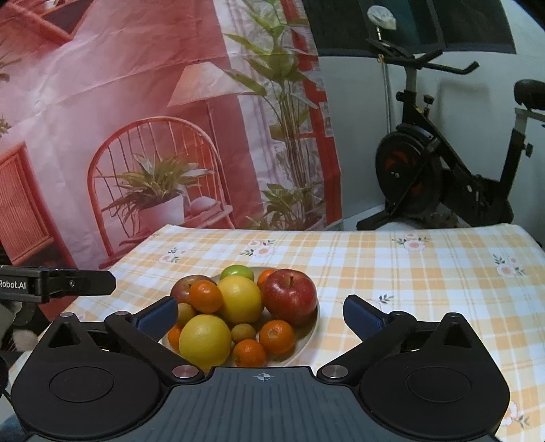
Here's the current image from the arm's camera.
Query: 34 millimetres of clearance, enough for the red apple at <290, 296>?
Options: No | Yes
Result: No
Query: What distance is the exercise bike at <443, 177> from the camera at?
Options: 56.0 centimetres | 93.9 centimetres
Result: 93.9 centimetres
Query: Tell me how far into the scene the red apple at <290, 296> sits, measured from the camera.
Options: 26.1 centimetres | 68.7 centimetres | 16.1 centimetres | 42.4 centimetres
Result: 26.1 centimetres
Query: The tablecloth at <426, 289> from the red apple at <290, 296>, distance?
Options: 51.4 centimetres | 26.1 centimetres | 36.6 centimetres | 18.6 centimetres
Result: 18.6 centimetres
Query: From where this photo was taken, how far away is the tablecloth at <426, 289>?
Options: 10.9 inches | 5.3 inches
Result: 10.9 inches
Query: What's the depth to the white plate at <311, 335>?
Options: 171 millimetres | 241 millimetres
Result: 241 millimetres
